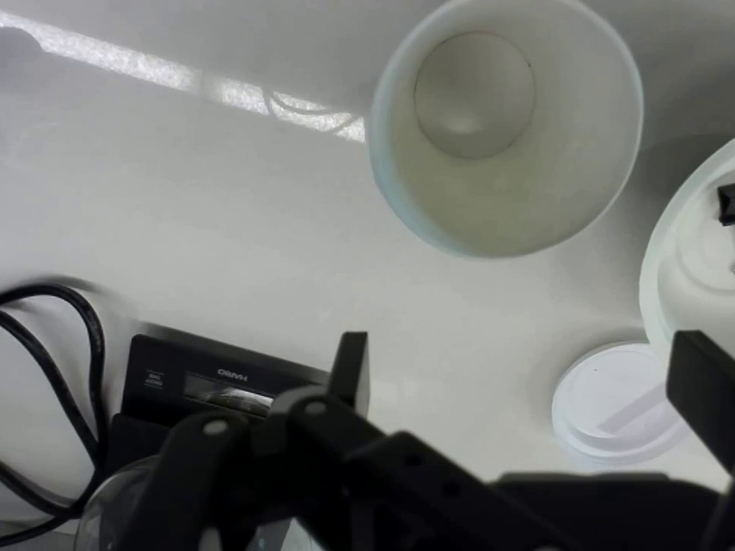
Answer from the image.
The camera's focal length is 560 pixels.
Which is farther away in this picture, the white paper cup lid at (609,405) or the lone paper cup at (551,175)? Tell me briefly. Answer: The white paper cup lid.
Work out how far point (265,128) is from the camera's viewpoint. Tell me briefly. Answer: Its depth is about 297 millimeters.
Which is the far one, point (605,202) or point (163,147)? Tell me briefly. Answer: Farther: point (163,147)
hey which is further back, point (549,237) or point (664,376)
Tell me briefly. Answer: I'd go with point (664,376).
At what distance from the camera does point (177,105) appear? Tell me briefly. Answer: Depth: 297 millimeters.
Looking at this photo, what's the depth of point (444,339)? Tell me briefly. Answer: I'd estimate 338 millimeters.
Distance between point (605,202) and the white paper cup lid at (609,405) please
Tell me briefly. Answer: That's roughly 203 millimeters.
